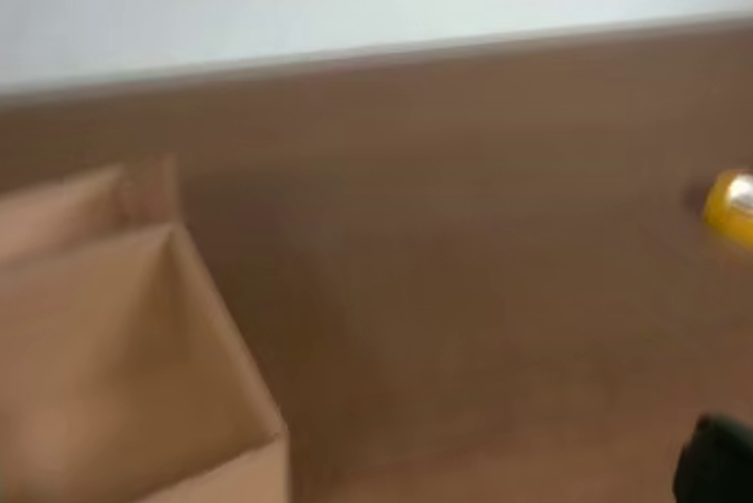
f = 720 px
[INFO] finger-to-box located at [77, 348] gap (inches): 13
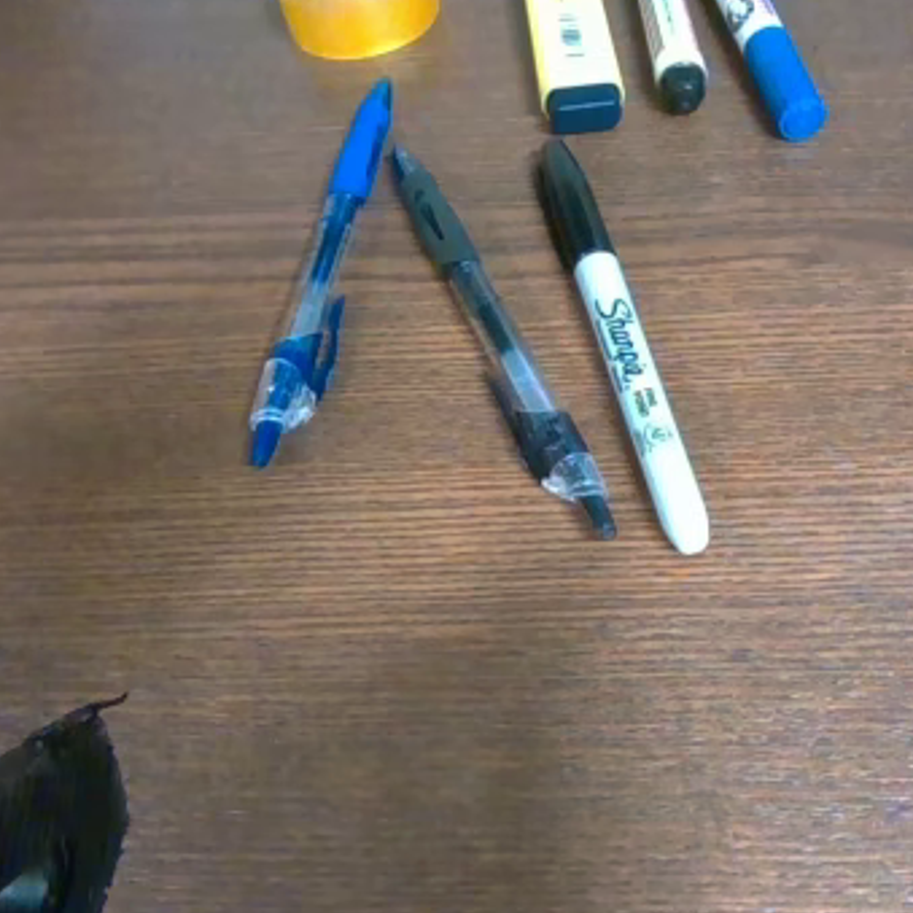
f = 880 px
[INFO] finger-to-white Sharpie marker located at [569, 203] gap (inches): 7
